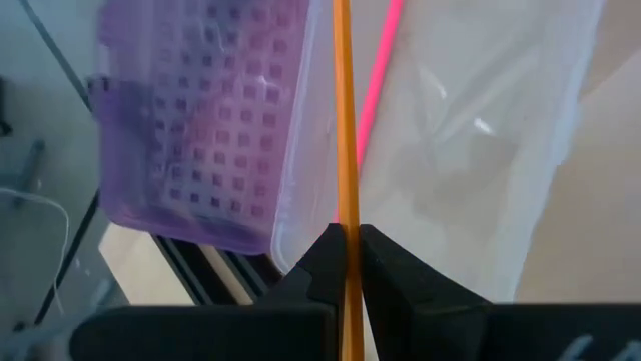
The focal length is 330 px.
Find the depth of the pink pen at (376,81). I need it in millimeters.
About 191 mm.
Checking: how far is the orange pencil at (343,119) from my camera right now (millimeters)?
About 114 mm.
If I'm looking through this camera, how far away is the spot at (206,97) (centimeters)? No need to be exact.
Depth: 23 cm.
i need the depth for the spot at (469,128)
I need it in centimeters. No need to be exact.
Maybe 18 cm.
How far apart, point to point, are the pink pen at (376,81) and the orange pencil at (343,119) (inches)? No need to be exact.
They're about 4 in apart.
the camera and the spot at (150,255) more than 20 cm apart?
yep
